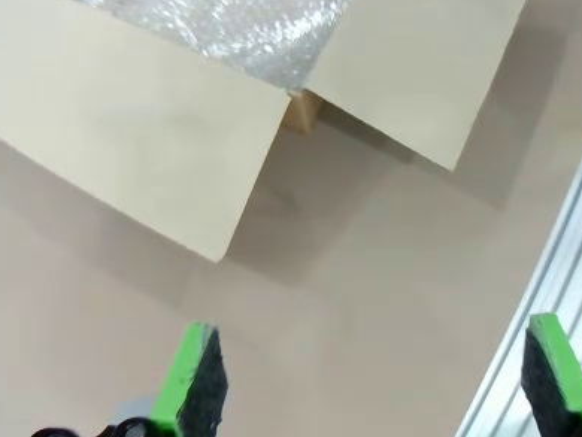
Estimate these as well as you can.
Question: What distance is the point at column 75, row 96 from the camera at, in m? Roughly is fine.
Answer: Its depth is about 0.39 m.

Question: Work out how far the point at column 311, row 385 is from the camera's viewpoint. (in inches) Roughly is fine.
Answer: Depth: 17 in.

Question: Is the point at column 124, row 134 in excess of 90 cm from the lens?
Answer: no

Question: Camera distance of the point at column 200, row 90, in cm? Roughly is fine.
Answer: 37 cm, roughly.

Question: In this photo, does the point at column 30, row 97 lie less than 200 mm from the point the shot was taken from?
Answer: no

